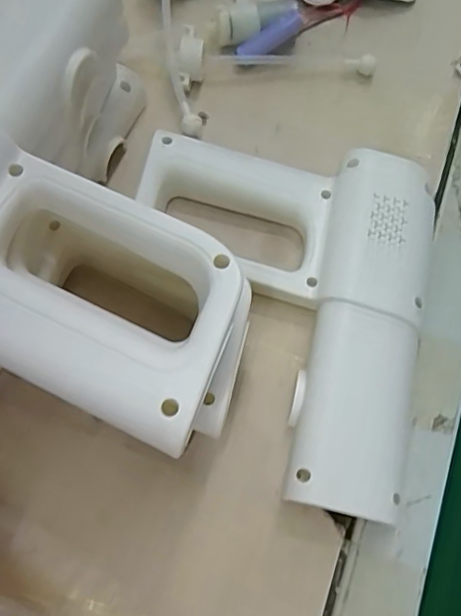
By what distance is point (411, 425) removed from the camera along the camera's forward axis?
327 millimetres

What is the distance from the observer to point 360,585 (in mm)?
296

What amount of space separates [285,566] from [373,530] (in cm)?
5.0

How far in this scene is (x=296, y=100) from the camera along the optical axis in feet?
1.246

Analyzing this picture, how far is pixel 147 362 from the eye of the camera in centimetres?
22.6

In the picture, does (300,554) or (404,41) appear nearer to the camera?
(300,554)

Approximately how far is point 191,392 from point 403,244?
6.48 inches

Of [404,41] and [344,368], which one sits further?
[404,41]

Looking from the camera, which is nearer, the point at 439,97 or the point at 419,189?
the point at 419,189

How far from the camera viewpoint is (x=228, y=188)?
342 millimetres

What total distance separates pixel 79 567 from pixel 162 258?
170mm

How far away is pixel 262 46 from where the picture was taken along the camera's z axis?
0.378 metres

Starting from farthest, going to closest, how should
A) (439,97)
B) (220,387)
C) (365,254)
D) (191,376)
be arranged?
1. (439,97)
2. (365,254)
3. (220,387)
4. (191,376)

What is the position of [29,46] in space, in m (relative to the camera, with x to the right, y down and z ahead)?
(-0.093, -0.121, 0.252)

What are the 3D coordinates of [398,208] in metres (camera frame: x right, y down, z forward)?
(0.097, -0.058, 0.322)

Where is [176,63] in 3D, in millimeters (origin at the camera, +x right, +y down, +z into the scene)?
(-36, -166, 371)

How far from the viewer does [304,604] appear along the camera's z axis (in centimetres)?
29.2

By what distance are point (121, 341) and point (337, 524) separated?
0.526 feet

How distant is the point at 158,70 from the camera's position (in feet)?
1.230

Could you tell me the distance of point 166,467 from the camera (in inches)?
12.75

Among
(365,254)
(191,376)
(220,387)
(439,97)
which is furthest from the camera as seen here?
(439,97)

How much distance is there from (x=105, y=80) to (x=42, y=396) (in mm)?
181
